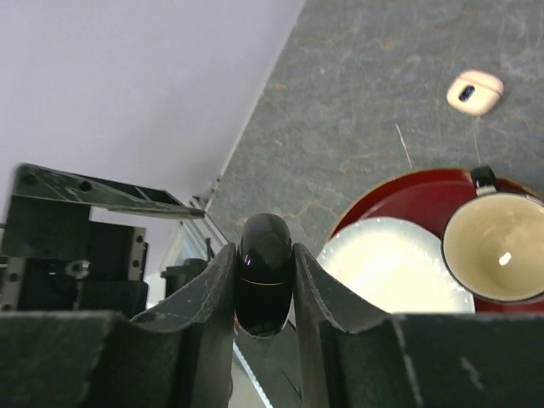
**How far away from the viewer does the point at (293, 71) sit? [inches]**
25.5 in.

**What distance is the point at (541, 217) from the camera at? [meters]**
0.259 m.

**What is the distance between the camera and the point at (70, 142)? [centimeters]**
63.8 cm.

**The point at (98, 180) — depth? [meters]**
0.239 m.

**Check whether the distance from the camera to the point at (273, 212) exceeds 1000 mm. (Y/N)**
N.

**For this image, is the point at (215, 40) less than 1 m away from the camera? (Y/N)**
Y.

